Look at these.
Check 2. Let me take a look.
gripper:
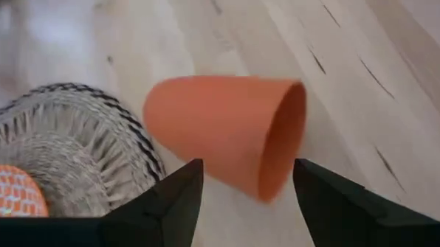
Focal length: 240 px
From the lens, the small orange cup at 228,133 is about 0.131 meters away.
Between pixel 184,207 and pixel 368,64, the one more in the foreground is pixel 184,207.
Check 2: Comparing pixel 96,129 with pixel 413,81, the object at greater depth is pixel 96,129.
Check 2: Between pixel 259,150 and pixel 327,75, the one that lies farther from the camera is pixel 327,75.
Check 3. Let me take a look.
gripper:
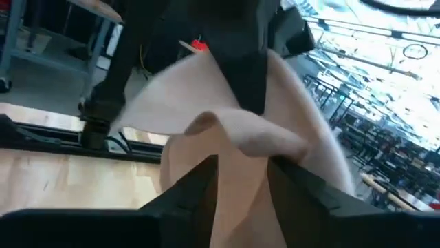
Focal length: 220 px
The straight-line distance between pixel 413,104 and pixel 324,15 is 2.365 meters.
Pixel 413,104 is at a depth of 3.660 meters.
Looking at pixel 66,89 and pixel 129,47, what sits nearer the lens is pixel 129,47.
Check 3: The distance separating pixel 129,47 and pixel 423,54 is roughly 4.778 meters.
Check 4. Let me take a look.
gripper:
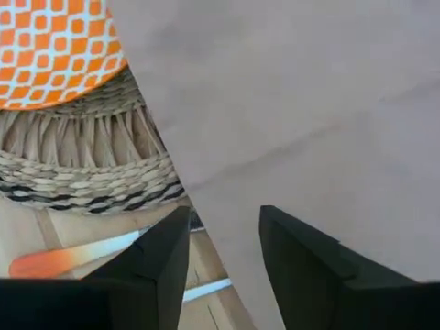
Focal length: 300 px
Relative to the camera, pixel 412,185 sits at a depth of 0.189 meters.
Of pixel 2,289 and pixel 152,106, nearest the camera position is pixel 2,289.
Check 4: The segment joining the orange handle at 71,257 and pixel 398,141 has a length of 0.226 meters.
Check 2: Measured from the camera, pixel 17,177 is 0.252 meters away.
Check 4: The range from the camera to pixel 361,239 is 0.190 meters.
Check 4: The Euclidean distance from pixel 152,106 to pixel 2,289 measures 0.168 meters.
